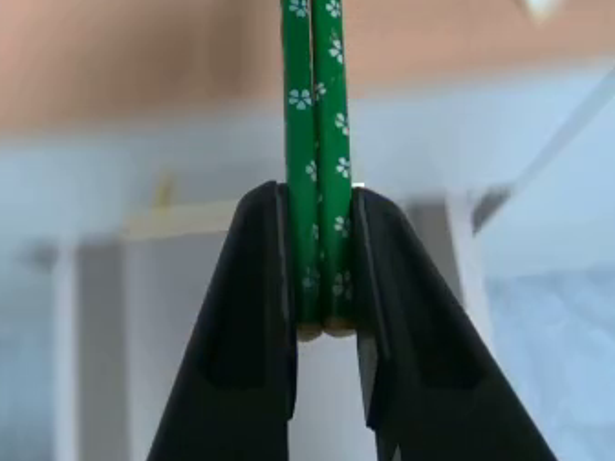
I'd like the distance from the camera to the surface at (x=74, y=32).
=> Around 249 mm.
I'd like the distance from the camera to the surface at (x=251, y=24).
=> Around 246 mm.
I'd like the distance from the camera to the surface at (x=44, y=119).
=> Around 236 mm.
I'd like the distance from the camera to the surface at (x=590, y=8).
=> Around 244 mm.
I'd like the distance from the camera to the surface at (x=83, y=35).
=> Around 248 mm.
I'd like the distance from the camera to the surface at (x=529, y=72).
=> Around 237 mm.
